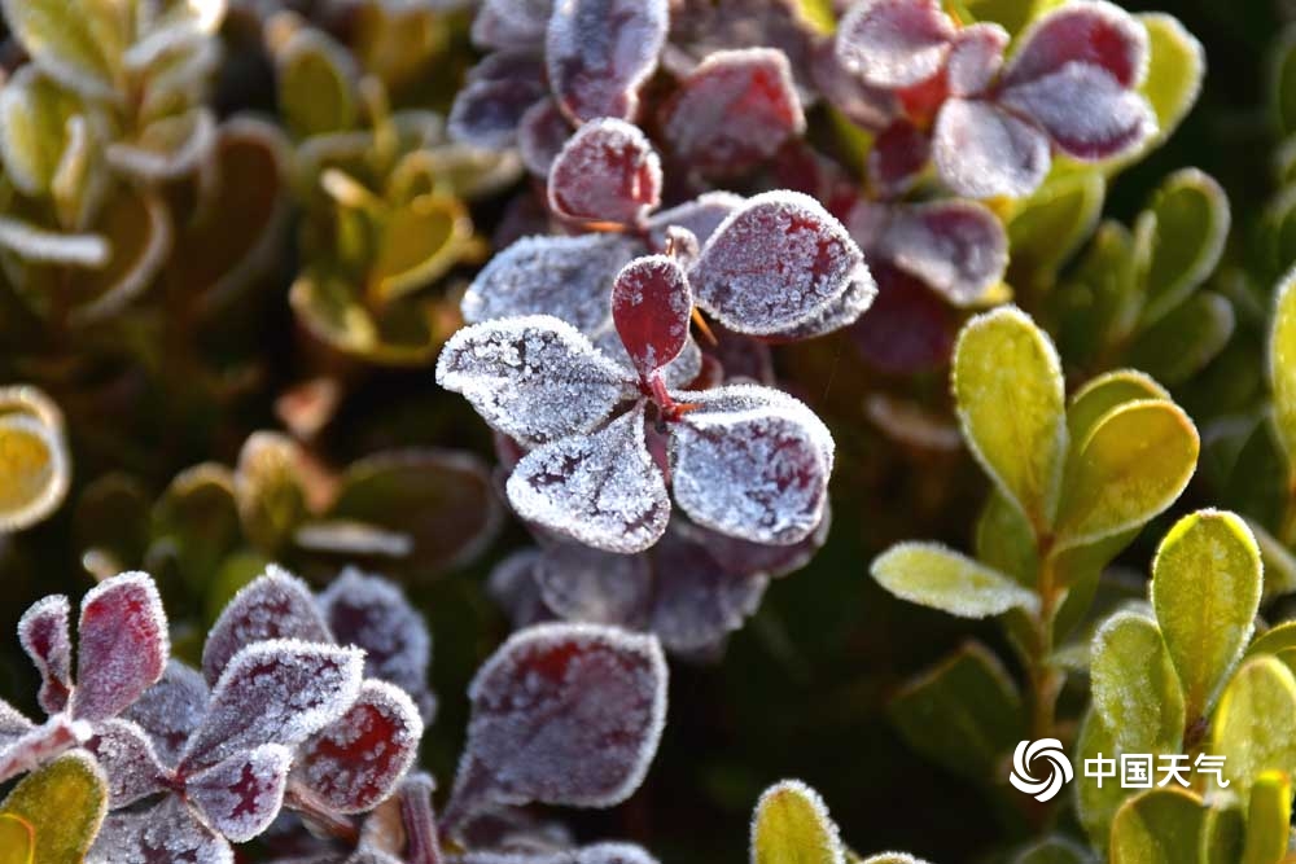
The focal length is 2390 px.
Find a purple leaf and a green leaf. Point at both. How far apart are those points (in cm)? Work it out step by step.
Purple leaf: at (563, 720), depth ≈ 21.5 cm
Green leaf: at (1012, 408), depth ≈ 20.6 cm
Difference across the image ≈ 4.8 cm
Depth difference = 21.5 - 20.6 = 0.9 cm
Total distance = √(difference across the image² + depth difference²) = √(4.8² + 0.9²) = 4.9 cm
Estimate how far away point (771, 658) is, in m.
0.261
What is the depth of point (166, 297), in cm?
26.3
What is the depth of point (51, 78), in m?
0.244
